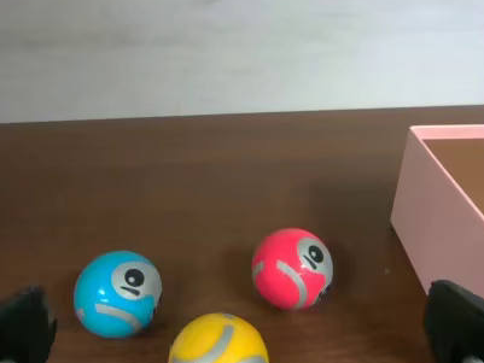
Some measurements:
If someone behind the camera can't find the blue ball near column 118, row 280, should I say check to the left or right of the yellow ball near column 219, row 352?

left

To pass between the blue ball near column 118, row 280 and the yellow ball near column 219, row 352 without going around either, which side of the blue ball near column 118, row 280 should the fingers skim past, left or right?

right

If a banner gradually covered the image from the bottom up, which of the red ball near column 293, row 259 or the yellow ball near column 219, row 352 would be hidden first?

the yellow ball

